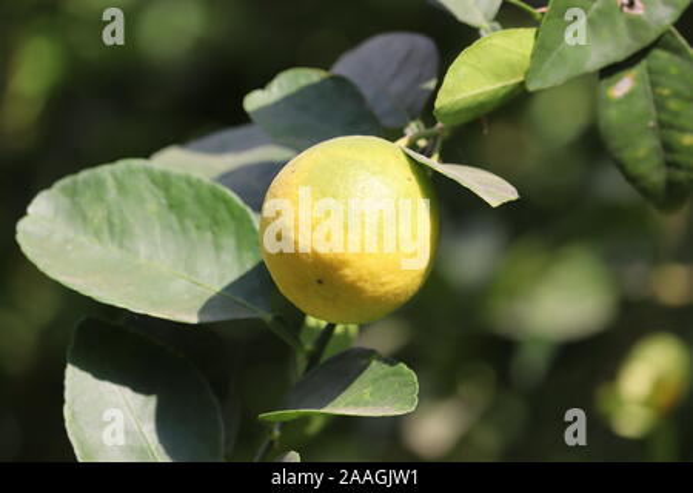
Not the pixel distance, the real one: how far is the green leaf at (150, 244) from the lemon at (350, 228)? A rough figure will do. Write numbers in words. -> Nine centimetres
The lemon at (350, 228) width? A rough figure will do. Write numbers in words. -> Five centimetres
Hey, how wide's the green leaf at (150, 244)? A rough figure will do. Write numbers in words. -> Four centimetres
